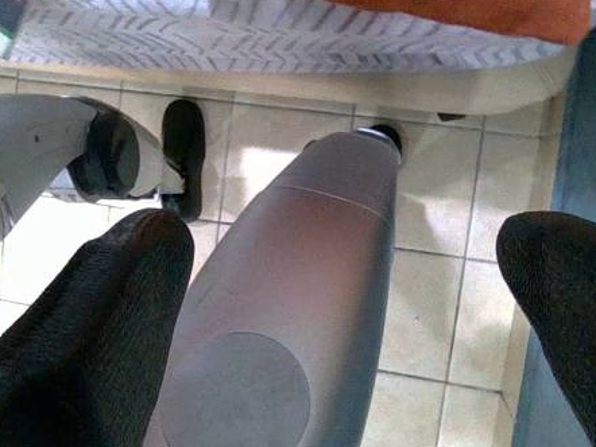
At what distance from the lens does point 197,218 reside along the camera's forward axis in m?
0.82

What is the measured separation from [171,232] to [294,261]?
12.1 centimetres

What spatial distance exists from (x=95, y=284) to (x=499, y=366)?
0.79m

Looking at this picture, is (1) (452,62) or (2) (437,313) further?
(2) (437,313)

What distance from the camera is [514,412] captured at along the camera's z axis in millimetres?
725

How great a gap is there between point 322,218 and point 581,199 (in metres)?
0.46

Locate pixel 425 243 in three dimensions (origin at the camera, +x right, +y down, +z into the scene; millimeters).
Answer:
(180, 27, 768)

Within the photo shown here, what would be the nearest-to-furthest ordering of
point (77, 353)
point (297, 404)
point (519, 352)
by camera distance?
point (77, 353)
point (297, 404)
point (519, 352)

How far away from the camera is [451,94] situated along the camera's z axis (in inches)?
22.64

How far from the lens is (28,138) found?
389 millimetres

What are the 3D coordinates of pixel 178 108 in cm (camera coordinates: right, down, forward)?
(-16.5, -16.1, 75.5)

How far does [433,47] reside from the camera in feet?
1.37

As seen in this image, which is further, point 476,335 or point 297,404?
point 476,335

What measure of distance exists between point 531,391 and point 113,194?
53.8 centimetres

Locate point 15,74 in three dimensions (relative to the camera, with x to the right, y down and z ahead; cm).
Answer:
(-43.5, -23.1, 84.0)

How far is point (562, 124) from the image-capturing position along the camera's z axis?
649mm

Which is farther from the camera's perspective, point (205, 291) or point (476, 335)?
point (476, 335)

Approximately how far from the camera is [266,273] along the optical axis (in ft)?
0.68

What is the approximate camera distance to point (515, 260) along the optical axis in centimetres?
10.0

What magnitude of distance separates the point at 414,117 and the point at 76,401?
2.374 ft

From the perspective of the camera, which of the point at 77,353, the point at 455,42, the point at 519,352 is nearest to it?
the point at 77,353

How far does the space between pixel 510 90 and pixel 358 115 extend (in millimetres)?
244

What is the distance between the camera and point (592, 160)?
0.58 m
